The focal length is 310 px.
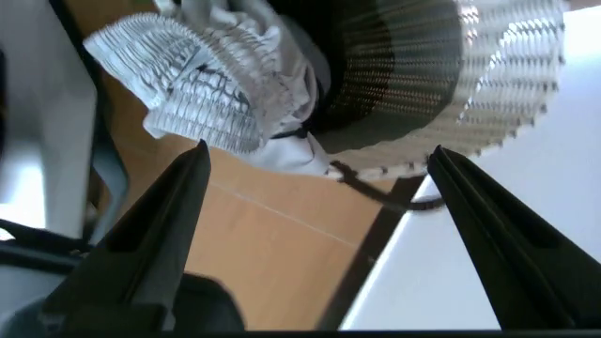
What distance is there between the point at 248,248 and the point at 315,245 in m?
0.179

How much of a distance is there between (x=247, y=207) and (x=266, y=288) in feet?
0.766

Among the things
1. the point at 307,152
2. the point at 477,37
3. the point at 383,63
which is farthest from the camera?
the point at 383,63

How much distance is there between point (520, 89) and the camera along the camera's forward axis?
462 mm

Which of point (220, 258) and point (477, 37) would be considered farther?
point (220, 258)

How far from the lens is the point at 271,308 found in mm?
838

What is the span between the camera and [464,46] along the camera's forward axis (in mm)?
520

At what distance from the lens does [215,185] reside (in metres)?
0.717

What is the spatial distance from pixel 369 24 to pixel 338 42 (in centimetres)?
8.5

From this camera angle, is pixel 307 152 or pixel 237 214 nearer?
pixel 307 152

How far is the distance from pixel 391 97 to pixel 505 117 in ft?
0.761

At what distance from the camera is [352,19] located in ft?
2.123

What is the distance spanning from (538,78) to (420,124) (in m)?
0.183

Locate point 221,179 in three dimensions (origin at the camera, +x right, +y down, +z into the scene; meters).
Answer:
(-0.184, 0.021, 0.717)

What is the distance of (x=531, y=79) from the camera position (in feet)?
1.472

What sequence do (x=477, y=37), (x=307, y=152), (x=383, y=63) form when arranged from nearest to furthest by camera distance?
1. (x=307, y=152)
2. (x=477, y=37)
3. (x=383, y=63)

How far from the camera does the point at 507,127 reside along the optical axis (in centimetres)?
45.6

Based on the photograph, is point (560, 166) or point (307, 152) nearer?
point (307, 152)

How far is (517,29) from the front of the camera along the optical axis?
17.61 inches

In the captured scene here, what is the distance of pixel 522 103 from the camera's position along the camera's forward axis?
18.06 inches

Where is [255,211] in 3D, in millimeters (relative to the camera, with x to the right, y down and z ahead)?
(-110, 103, 769)

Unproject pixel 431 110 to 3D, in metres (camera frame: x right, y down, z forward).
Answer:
(0.248, -0.114, 0.574)

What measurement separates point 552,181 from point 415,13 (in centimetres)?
43.2
